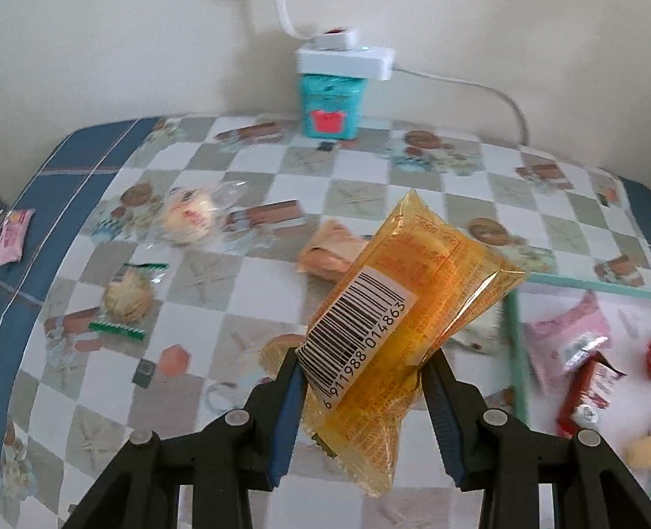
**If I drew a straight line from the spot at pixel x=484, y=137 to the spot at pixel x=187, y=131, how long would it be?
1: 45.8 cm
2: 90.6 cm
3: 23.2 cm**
1

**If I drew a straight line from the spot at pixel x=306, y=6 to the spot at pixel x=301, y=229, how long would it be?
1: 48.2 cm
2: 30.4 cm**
2

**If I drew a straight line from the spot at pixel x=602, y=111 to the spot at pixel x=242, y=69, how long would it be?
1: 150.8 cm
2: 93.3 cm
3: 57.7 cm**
3

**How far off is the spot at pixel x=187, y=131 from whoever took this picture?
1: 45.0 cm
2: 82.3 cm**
1

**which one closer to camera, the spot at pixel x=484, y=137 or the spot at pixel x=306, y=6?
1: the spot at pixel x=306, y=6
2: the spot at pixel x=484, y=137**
1

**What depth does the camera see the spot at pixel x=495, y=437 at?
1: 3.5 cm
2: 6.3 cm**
2

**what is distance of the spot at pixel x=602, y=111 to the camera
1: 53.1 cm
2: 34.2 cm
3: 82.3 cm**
2

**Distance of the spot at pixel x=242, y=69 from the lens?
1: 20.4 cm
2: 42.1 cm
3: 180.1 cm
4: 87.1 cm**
2

